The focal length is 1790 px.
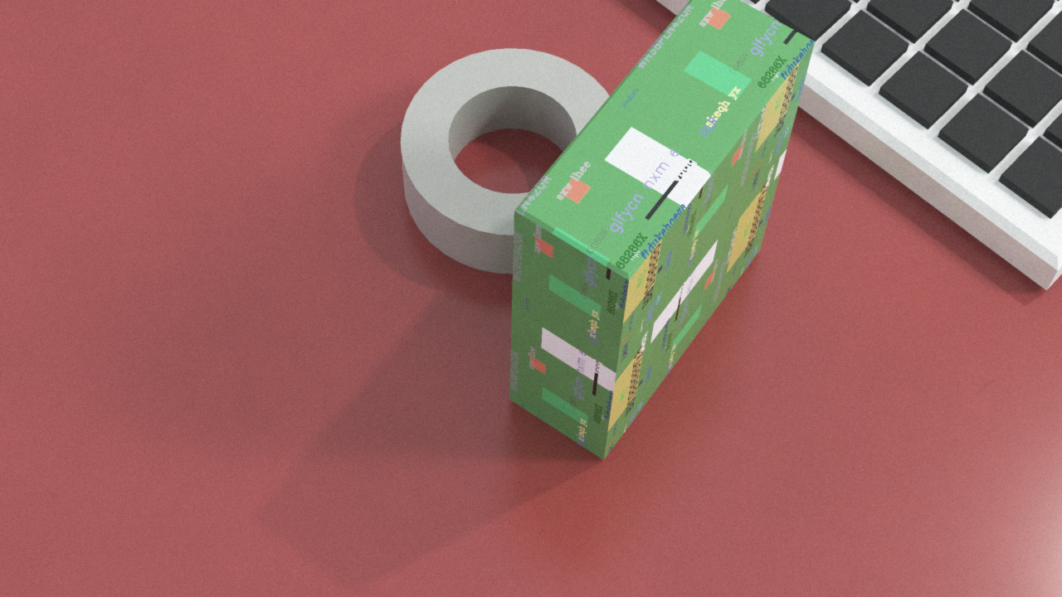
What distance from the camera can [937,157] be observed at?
45.0cm

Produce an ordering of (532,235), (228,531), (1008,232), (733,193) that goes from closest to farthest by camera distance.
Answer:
(532,235), (733,193), (228,531), (1008,232)

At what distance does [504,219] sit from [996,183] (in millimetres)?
123

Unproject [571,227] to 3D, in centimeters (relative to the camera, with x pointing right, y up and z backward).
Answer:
(0.8, 1.4, -35.1)

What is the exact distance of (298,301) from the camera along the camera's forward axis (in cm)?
44.3

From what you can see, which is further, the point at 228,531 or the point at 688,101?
the point at 228,531

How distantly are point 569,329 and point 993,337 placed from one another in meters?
0.12

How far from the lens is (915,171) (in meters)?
0.45

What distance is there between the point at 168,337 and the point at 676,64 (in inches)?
5.81

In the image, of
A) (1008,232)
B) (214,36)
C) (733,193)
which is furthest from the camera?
(214,36)

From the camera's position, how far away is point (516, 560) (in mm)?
411

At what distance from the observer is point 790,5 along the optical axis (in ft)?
1.54

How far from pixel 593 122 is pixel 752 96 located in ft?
0.11

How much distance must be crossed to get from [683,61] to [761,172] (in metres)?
0.04

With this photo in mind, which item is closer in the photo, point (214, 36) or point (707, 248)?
point (707, 248)

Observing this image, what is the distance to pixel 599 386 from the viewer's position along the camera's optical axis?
39.3 cm

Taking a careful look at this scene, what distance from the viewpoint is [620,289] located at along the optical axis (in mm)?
352

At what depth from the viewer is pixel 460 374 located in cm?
43.4

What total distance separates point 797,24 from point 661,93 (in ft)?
0.36

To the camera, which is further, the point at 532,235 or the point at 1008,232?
the point at 1008,232

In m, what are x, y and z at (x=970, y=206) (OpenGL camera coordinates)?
(0.109, 0.023, -0.446)

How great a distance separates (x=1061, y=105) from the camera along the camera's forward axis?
45.9cm

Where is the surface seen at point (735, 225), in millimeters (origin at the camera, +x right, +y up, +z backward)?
(46, 17, -407)
